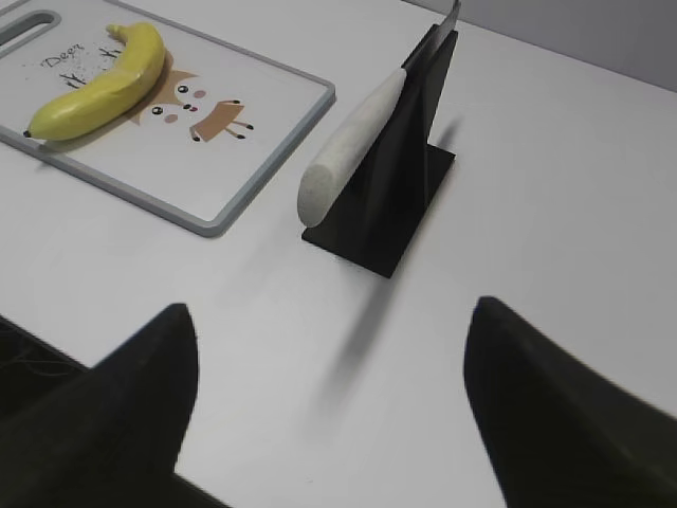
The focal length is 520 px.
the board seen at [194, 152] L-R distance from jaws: Left: 11.6 cm.
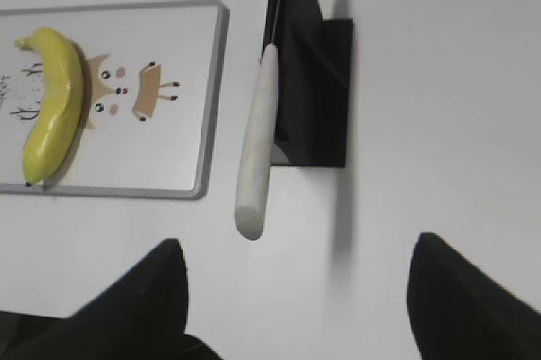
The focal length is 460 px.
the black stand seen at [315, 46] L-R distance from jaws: Right: 1.9 cm.
